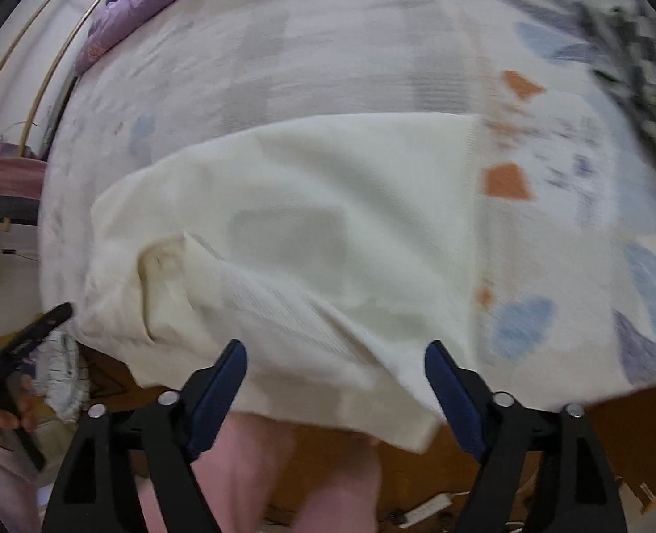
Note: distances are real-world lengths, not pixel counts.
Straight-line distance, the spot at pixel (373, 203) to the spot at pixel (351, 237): 3.7 cm.
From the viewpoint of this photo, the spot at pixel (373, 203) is 24.2 cm away.
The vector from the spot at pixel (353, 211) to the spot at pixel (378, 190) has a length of 2.9 cm.
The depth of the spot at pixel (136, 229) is 33.4 cm.
